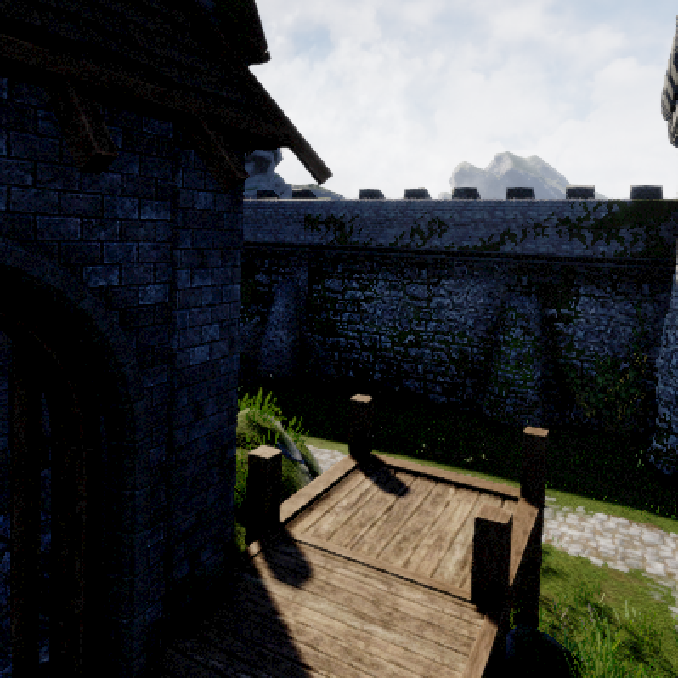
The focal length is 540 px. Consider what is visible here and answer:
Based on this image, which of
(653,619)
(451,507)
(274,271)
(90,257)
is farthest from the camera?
(274,271)

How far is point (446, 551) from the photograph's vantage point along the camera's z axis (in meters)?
7.61

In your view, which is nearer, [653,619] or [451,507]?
[451,507]

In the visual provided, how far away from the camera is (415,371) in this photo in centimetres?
2927

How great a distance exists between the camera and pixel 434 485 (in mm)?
9496

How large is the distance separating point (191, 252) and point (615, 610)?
12.8 metres

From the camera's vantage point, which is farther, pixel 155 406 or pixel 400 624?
pixel 400 624

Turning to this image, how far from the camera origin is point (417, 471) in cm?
975

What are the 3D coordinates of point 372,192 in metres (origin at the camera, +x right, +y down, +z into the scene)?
(2.08, -9.19, 32.76)

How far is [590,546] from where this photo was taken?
611 inches

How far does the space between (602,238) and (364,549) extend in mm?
20873

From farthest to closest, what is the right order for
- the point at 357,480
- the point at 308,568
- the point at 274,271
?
1. the point at 274,271
2. the point at 357,480
3. the point at 308,568

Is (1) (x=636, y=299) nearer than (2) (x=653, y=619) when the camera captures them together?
No

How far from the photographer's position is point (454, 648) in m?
5.73

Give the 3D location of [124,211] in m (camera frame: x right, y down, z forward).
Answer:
(-1.76, -1.06, 4.33)

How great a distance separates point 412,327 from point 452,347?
2365mm

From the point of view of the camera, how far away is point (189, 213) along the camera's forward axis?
4.91 meters

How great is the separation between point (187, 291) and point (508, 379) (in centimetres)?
2222

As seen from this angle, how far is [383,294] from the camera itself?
29.4m

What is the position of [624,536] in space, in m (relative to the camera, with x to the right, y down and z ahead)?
(7.88, 5.29, 16.12)

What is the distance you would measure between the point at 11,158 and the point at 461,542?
22.8 ft

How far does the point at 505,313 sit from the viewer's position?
26.0 metres

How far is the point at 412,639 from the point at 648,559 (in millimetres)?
11966
